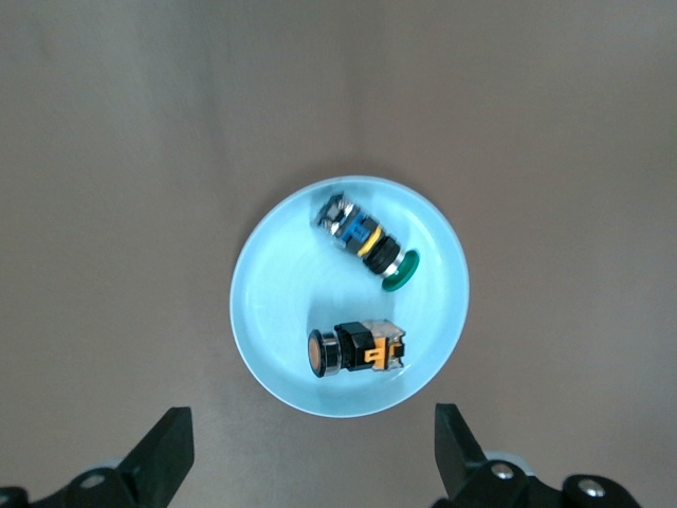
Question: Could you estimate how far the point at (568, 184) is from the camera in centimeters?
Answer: ~35.7 centimetres

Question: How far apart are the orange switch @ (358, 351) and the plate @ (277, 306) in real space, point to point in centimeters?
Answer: ~7.0 centimetres

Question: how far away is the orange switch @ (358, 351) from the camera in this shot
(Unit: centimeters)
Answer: ~29.0 centimetres

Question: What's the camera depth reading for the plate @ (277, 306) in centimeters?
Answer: ~31.0 centimetres

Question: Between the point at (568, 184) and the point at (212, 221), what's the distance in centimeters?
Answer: ~30.1 centimetres

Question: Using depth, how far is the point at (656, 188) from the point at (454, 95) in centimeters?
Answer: ~22.4 centimetres

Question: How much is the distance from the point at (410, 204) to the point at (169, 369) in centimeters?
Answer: ~21.8 centimetres

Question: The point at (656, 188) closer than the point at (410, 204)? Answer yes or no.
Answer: no

